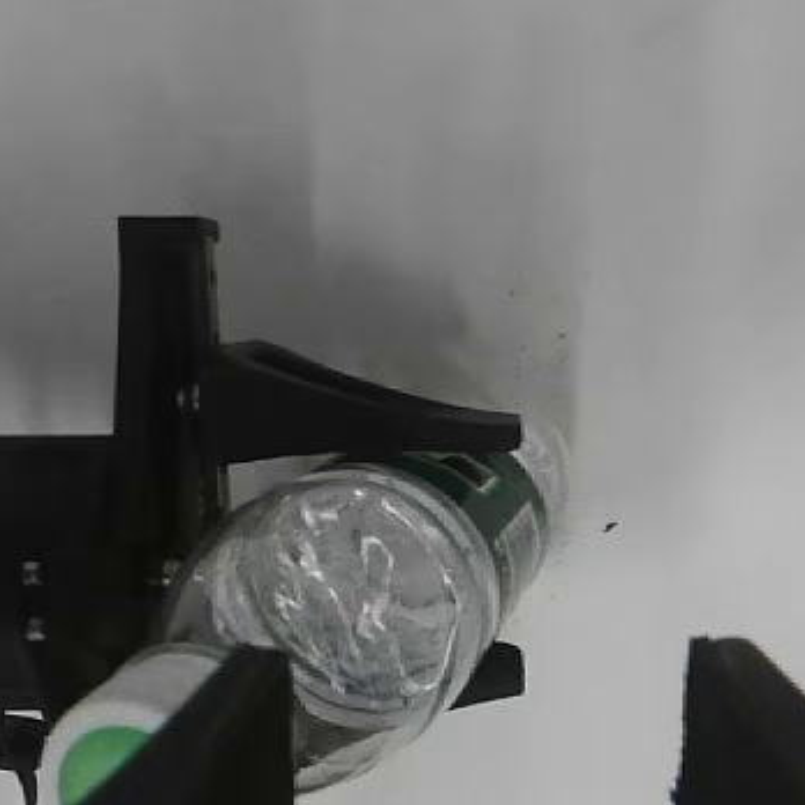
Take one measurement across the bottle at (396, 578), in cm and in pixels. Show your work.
Actual span ≈ 5.2 cm
Opposite edges: (307, 477), (474, 666)
Span in the image = √((474 - 307)² + (666 - 477)²) = 252 px
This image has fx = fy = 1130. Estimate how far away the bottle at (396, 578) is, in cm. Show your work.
Distance = focal length × actual span / span in the image = 1130 × 5.2 / 252 = 23.3 cm
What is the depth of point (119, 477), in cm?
24.4
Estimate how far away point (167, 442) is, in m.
0.252
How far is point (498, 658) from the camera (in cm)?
27.8
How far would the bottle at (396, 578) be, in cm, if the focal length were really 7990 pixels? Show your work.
Distance = focal length × actual span / span in the image = 7990 × 5.2 / 252 = 164.9 cm
